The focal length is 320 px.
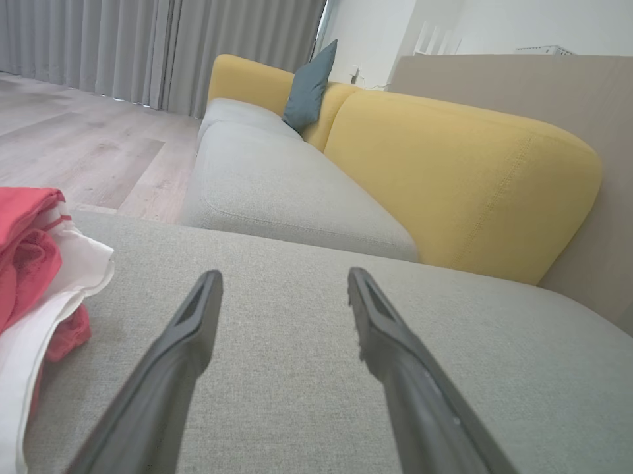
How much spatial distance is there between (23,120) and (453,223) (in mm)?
2374

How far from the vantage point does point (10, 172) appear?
1.168 m

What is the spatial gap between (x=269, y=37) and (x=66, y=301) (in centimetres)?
383.3

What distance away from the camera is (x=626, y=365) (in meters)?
0.485

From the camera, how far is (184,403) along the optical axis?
68mm

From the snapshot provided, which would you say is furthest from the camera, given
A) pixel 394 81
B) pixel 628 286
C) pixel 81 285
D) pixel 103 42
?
pixel 103 42

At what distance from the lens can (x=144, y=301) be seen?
0.287 meters

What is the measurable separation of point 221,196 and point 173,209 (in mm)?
766

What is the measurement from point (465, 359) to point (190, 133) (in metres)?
2.861

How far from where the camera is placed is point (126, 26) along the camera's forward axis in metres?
2.950

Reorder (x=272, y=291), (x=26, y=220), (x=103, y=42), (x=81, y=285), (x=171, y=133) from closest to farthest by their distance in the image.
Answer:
(x=26, y=220)
(x=81, y=285)
(x=272, y=291)
(x=171, y=133)
(x=103, y=42)

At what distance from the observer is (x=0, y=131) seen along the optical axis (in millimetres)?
1506

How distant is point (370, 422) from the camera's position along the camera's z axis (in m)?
0.253

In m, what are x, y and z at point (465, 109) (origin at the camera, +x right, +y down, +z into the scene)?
(0.411, -0.353, 0.944)

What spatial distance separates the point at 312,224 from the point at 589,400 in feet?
1.682

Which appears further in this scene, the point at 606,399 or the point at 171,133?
the point at 171,133

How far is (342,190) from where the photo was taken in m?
0.964

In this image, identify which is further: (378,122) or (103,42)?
(103,42)

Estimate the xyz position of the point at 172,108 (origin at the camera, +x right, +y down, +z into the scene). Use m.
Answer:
(-1.555, -1.399, 3.388)

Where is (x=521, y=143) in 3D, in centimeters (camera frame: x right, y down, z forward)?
(43.1, -19.8, 72.6)

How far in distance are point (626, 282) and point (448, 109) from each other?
608mm

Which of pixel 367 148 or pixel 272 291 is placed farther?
pixel 367 148

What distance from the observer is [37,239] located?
0.204m
